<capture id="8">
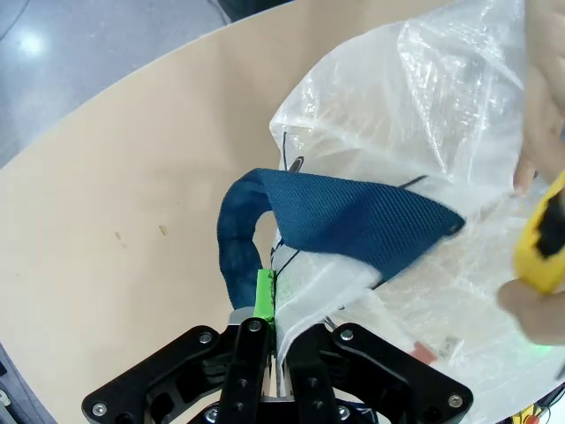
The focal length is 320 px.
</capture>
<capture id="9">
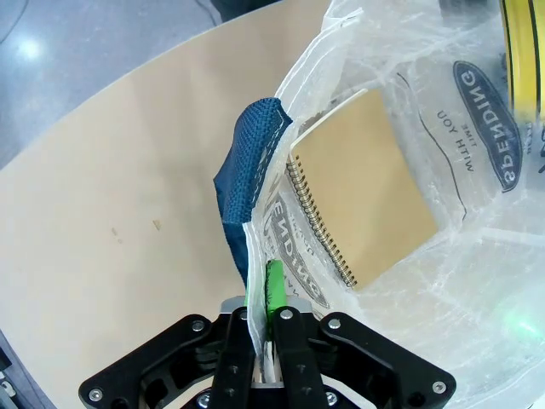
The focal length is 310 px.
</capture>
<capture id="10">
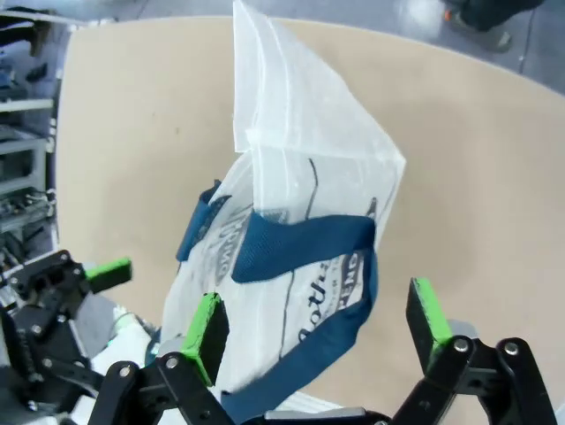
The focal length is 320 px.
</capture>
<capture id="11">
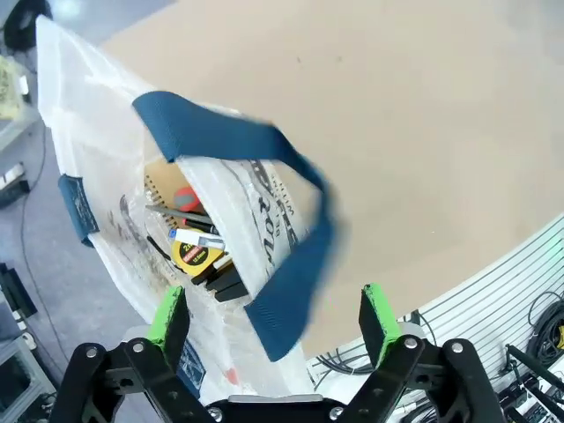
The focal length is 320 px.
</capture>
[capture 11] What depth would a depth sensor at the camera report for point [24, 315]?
1475mm
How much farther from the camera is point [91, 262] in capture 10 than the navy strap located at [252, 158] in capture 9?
587mm
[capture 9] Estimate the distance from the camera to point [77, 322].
350mm
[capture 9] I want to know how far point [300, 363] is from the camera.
86mm
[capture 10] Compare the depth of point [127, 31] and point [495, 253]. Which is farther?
point [127, 31]
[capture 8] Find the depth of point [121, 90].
331mm
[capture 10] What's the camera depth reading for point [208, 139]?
517mm
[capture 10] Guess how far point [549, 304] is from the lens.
332mm
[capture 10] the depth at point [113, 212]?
641mm
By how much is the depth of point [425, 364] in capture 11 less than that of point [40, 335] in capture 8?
245mm
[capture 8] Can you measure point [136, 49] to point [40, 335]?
1213mm
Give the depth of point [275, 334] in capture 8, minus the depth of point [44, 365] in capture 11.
-1402mm
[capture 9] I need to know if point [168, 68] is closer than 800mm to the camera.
yes
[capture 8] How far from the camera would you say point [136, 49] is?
1093mm
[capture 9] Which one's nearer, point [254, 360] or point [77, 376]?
point [254, 360]
